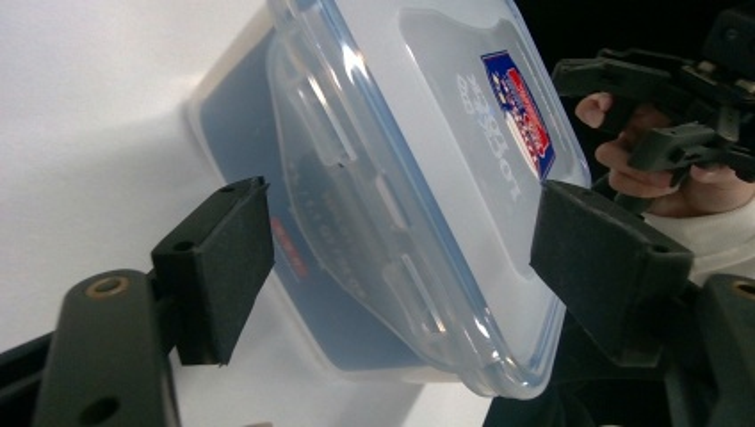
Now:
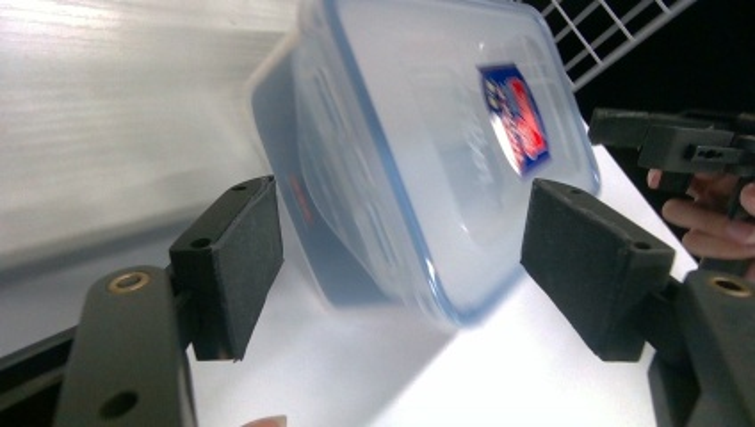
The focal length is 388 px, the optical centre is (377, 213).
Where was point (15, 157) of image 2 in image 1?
out of view
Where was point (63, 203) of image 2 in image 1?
out of view
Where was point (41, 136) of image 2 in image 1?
out of view
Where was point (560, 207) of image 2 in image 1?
on the gripper
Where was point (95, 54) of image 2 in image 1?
out of view
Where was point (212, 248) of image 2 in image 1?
on the gripper
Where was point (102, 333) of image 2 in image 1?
on the gripper
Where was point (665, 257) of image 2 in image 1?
on the gripper
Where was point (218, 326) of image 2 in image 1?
on the gripper
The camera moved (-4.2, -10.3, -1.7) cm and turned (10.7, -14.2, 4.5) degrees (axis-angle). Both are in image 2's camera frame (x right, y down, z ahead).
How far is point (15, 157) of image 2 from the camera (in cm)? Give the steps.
Match in image 1: out of view, so can't triangulate
Estimated depth ≈ 11.8 cm
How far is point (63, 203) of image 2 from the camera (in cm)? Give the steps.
Match in image 1: out of view, so can't triangulate
Estimated depth ≈ 11.9 cm
